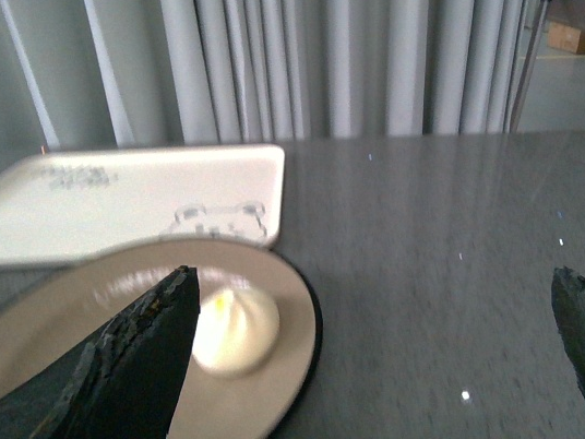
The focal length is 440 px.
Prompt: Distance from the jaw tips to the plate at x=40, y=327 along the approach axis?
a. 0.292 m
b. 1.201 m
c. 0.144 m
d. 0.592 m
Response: c. 0.144 m

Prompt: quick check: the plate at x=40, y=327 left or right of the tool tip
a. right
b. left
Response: b. left

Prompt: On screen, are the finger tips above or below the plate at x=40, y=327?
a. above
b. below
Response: a. above

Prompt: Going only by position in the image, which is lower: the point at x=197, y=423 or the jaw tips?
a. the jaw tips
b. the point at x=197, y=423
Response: b. the point at x=197, y=423

